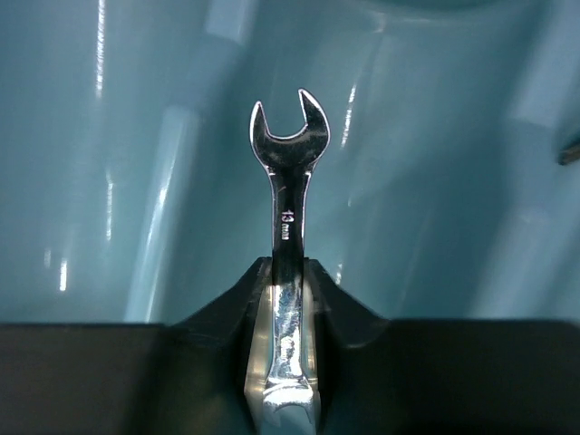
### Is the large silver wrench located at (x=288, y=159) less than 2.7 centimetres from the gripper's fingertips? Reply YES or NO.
NO

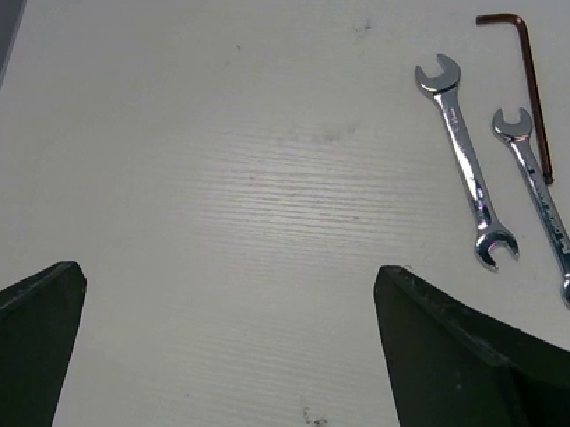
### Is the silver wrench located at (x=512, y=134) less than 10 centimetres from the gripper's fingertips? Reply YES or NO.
NO

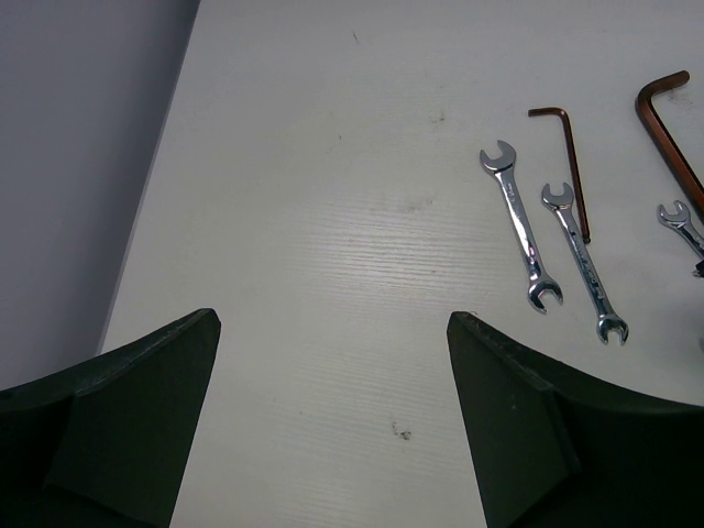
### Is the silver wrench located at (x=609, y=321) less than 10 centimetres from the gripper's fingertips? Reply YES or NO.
NO

